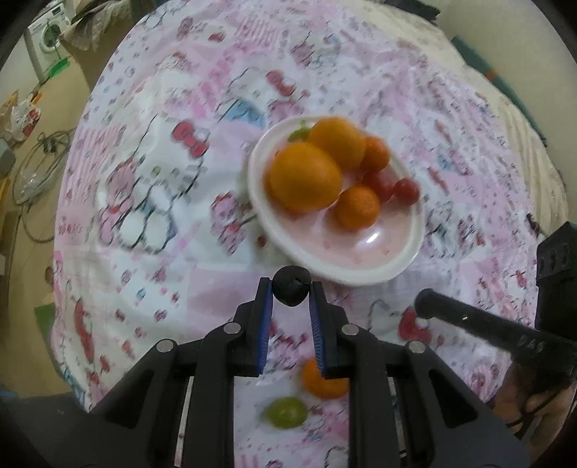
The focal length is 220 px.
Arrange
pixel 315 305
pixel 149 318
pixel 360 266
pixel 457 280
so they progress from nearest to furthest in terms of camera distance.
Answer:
pixel 315 305 → pixel 149 318 → pixel 360 266 → pixel 457 280

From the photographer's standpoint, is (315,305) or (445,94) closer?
(315,305)

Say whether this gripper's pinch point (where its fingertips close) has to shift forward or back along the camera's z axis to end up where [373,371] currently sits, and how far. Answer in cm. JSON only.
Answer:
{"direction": "back", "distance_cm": 7.7}

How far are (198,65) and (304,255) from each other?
28.7cm

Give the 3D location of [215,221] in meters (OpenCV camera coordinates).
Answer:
(-0.061, -0.008, 0.176)

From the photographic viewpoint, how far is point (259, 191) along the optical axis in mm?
181

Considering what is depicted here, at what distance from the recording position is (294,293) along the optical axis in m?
0.113

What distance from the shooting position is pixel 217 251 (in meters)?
0.171

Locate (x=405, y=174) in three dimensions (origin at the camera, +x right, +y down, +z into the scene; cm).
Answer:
(14.4, -7.1, 24.4)

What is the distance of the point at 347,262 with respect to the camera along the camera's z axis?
7.66 inches

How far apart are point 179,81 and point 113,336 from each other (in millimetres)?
277

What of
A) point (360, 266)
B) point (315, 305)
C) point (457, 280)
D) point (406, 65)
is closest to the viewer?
point (315, 305)

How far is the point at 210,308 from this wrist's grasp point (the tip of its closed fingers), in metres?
0.070

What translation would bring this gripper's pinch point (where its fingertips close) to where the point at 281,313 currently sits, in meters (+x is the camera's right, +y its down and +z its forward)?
(-0.007, 0.032, 0.042)

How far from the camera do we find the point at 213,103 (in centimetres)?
21.1

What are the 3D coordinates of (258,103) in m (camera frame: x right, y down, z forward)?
(-0.037, -0.150, 0.229)

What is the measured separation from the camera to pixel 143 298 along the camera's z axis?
0.445 ft

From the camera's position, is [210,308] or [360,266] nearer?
[210,308]

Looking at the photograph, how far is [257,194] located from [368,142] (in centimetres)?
14.0

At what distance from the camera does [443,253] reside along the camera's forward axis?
0.228 metres

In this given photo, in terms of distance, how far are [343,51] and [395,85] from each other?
0.402 ft

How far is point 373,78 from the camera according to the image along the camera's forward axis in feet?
1.039

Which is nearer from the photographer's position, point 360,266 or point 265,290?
point 265,290

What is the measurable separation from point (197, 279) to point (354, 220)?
14.6 cm

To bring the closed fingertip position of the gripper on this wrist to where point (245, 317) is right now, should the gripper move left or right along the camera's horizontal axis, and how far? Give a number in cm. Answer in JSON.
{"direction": "left", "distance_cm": 1.9}

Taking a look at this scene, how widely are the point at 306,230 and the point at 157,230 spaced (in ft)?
0.428

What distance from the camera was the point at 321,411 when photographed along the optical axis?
145 millimetres
